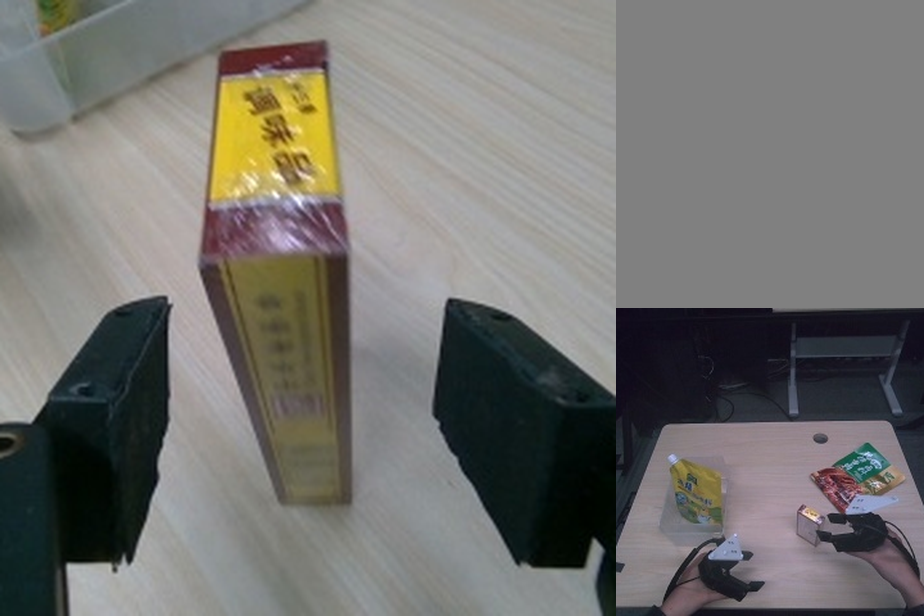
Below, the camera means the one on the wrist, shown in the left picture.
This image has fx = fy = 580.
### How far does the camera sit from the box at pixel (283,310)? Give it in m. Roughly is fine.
About 0.10m

